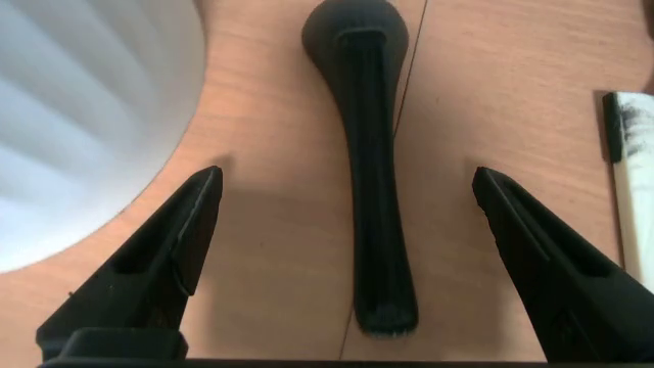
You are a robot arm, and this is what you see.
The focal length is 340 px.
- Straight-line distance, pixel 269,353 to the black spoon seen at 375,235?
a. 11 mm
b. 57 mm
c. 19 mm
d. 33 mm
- b
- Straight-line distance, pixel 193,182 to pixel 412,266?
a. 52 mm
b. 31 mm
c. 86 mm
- c
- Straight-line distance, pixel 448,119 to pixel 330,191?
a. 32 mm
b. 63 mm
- b
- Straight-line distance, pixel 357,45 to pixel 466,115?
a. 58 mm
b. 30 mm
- a
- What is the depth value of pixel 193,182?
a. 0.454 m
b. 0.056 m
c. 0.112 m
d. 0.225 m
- c
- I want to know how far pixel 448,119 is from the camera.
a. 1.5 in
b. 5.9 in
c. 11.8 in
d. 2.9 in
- b
